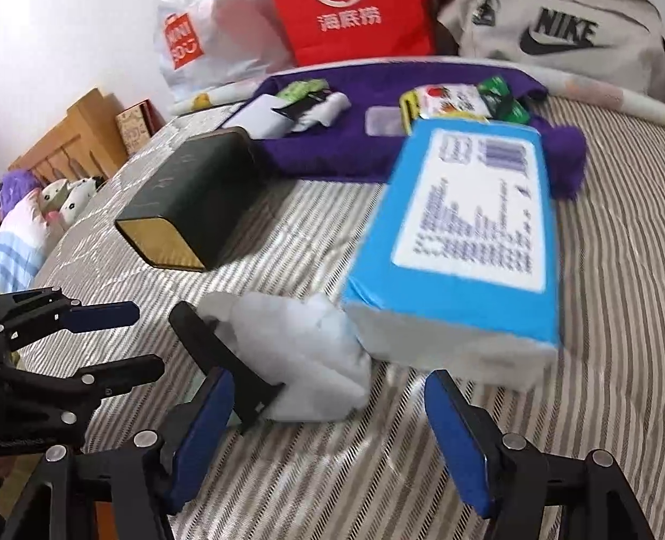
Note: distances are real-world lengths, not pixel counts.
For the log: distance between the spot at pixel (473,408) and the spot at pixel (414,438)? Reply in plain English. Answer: I get 6.9 cm.
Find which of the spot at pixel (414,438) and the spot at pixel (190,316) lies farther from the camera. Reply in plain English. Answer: The spot at pixel (190,316) is farther.
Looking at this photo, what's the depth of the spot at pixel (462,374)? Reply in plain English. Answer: Maybe 14.6 cm.
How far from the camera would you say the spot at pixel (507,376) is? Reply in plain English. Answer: I'd estimate 13.1 cm.
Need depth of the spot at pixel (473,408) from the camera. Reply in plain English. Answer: That's 8.7 cm.
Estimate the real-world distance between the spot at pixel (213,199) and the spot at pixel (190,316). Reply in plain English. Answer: Straight line: 9.2 cm.
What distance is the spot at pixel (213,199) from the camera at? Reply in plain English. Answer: Its depth is about 24.4 cm.
